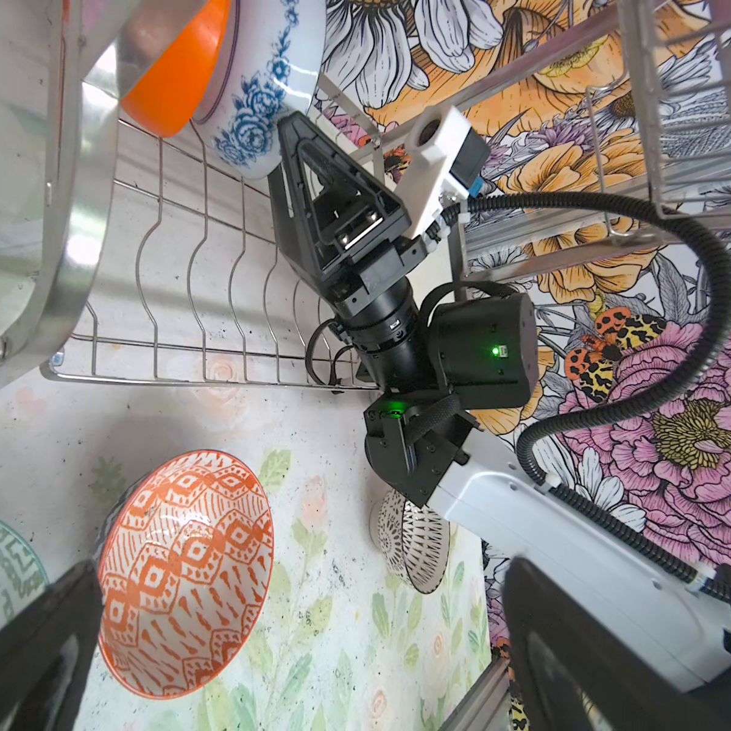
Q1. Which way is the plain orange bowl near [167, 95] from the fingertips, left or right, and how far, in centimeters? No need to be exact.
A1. I'd say 6 cm left.

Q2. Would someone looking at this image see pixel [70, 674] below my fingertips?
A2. Yes.

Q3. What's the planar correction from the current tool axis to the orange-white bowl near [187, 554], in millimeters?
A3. The in-plane displacement from the gripper axis to the orange-white bowl near [187, 554] amounts to 77 mm left and 150 mm down.

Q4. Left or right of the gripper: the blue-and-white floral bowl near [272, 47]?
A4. The blue-and-white floral bowl near [272, 47]? left.

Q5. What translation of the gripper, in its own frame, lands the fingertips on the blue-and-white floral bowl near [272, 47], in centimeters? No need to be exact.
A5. It's 1 cm left, 13 cm up and 20 cm forward.

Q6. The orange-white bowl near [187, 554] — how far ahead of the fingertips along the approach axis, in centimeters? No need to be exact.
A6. 13 cm ahead.

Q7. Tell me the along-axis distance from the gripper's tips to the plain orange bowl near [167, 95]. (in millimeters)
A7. Something like 174 mm.

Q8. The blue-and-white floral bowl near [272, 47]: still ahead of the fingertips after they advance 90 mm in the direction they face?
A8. yes

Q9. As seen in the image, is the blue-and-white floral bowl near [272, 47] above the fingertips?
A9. Yes.

